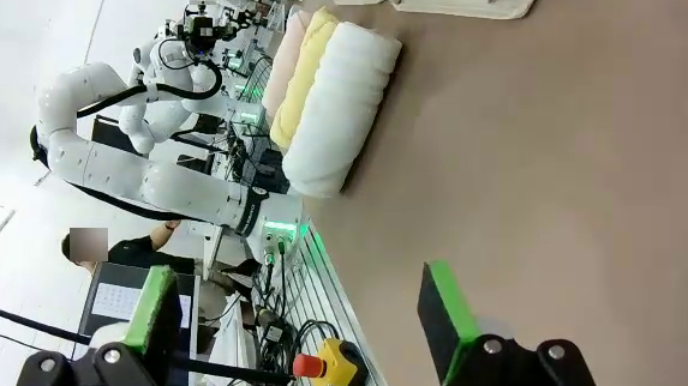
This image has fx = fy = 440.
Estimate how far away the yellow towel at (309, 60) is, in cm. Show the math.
True span ≈ 21.4 cm
Endpoints: (277, 142), (328, 12)
Apparent span = sqrt((328 - 277)^2 + (142 - 12)^2) = 140 px
Depth = focal length * true span / apparent span = 440 * 21.4 / 140 = 67.3 cm
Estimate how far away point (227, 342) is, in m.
1.36
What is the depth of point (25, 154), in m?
4.31
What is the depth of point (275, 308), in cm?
104.8
